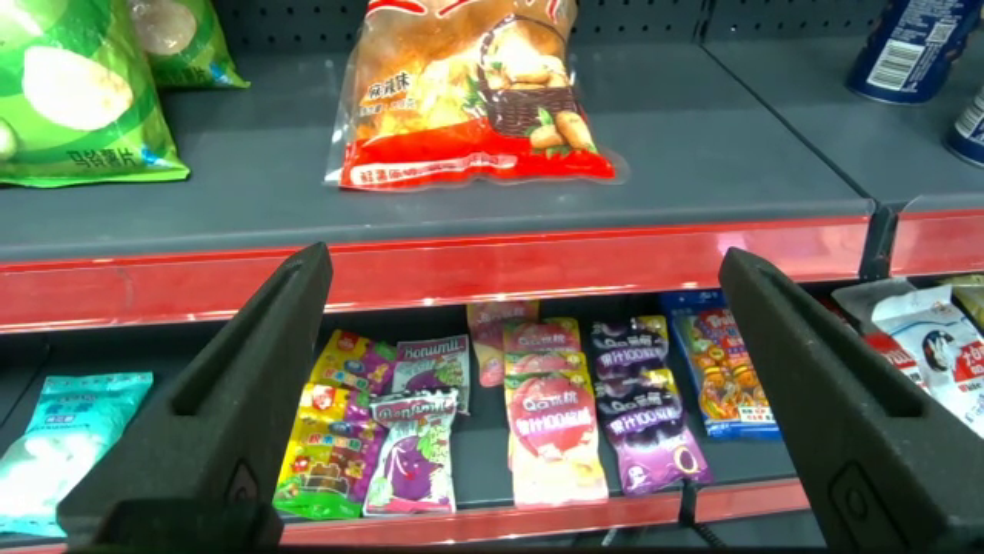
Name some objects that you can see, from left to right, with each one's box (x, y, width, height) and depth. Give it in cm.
- green snack bag: [0, 0, 189, 188], 31.1 cm
- blue snack bag: [0, 372, 152, 165], 71.4 cm
- green snack bag: [129, 0, 120, 88], 41.1 cm
- red snack bag: [326, 0, 291, 191], 31.2 cm
- white and purple candy bag: [363, 389, 95, 127], 60.2 cm
- white and purple candy bag: [392, 334, 78, 80], 72.4 cm
- red snack bag: [466, 300, 72, 88], 76.7 cm
- red snack bag: [504, 317, 77, 35], 74.6 cm
- red snack bag: [504, 352, 105, 154], 62.2 cm
- purple candy bag: [592, 317, 120, 179], 67.4 cm
- blue snack bag: [660, 291, 121, 148], 65.6 cm
- white and red bag: [832, 277, 97, 115], 76.8 cm
- dark blue can: [846, 0, 138, 105], 40.3 cm
- white and red bag: [872, 285, 112, 152], 70.2 cm

